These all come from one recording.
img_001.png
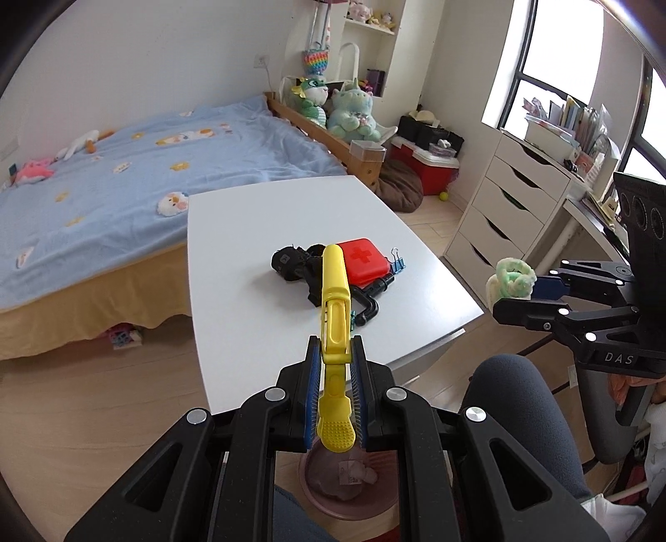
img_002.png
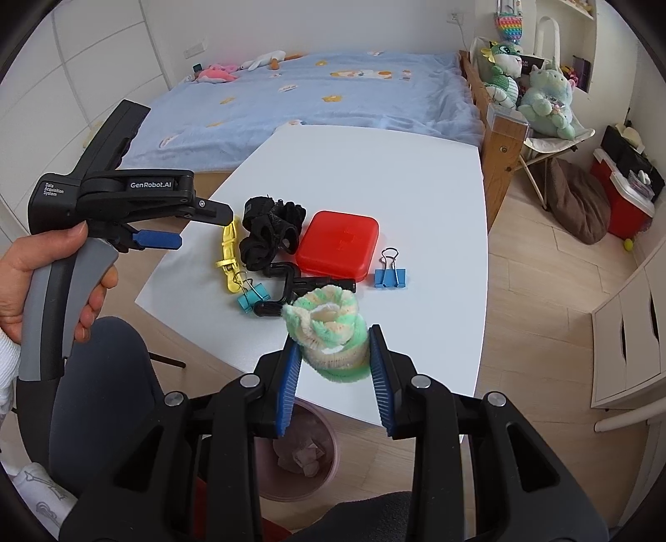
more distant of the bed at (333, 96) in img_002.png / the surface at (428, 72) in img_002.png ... the surface at (428, 72) in img_002.png
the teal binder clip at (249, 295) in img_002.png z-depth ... 20.7 cm
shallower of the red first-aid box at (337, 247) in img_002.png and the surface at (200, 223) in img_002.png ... the red first-aid box at (337, 247) in img_002.png
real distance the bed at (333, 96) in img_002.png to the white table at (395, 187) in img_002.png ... 64.1 cm
